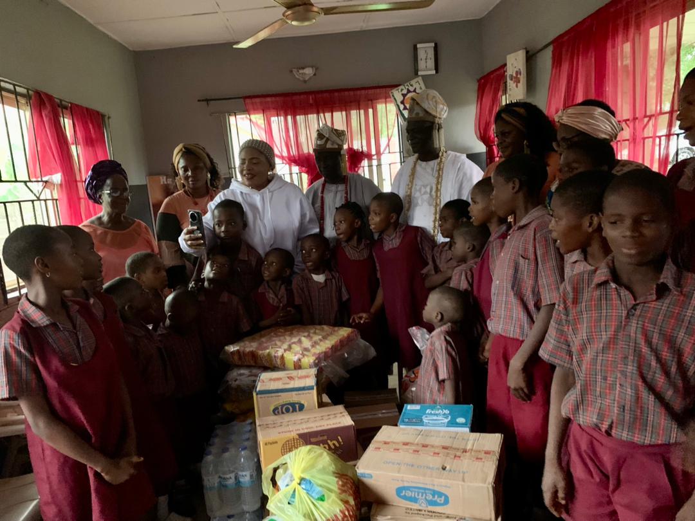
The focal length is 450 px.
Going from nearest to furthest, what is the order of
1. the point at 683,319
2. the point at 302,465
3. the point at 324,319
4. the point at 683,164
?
the point at 683,319 < the point at 302,465 < the point at 683,164 < the point at 324,319

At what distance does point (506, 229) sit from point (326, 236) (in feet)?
4.31

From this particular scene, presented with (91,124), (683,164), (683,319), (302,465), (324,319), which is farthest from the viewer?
(91,124)

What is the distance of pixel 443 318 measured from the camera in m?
2.11

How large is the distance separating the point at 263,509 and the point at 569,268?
1658 millimetres

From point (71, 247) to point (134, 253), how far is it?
1.22 metres

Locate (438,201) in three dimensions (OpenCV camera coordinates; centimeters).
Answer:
(58, -38, 285)

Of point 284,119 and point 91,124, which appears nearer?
point 91,124

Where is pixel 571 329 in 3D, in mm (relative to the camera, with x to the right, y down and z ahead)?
(629, 192, 1256)

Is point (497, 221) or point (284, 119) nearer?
point (497, 221)

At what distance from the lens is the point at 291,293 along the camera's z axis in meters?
2.64

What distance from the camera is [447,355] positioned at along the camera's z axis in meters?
2.00

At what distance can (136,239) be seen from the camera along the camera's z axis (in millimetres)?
2727

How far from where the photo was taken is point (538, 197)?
178 centimetres

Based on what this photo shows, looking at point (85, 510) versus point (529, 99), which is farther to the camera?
point (529, 99)

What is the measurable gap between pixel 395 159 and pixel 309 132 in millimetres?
1246

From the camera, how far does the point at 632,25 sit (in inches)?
122

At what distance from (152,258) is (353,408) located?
4.20 ft

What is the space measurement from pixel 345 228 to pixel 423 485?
163cm

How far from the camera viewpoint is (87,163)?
4.47m

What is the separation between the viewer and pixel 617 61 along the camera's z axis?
3.29 metres

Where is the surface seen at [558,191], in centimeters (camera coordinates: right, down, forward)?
(68, -22, 144)

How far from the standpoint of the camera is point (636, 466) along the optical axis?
3.71 feet
